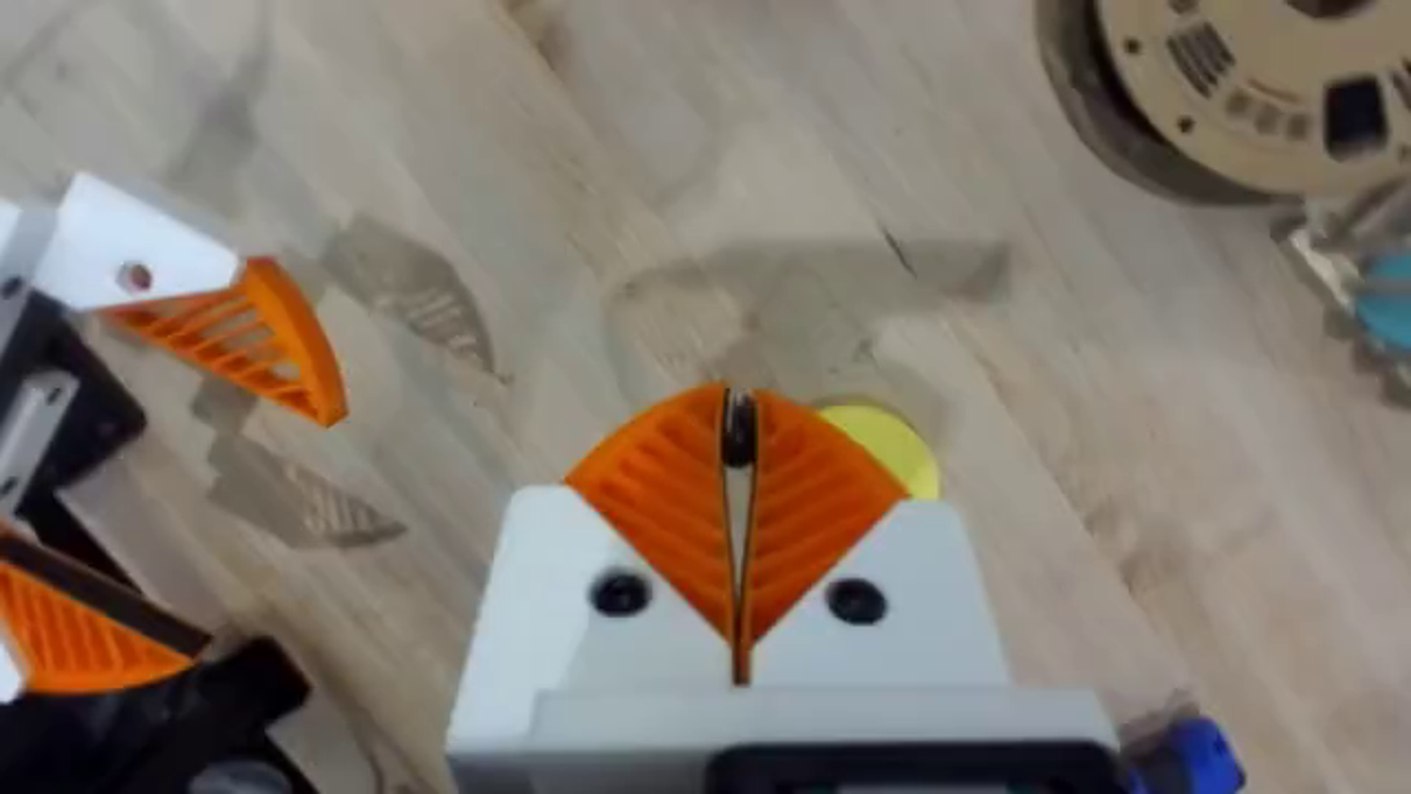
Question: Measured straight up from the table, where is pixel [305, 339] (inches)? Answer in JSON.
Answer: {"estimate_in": 6.7}

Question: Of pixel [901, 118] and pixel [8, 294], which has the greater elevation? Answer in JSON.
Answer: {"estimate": "pixel [8, 294]"}

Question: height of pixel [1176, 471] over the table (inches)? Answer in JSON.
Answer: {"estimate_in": 0.0}

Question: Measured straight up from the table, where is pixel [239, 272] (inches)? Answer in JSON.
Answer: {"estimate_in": 6.9}

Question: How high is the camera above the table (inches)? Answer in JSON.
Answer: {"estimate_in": 17.0}

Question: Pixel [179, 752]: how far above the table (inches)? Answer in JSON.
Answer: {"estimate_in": 2.7}

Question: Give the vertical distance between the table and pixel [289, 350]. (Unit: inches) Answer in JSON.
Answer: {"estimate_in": 6.7}

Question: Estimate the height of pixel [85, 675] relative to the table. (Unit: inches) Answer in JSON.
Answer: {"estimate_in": 6.8}

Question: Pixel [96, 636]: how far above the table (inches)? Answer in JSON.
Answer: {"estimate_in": 6.7}

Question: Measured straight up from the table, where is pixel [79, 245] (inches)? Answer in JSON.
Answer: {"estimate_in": 7.2}

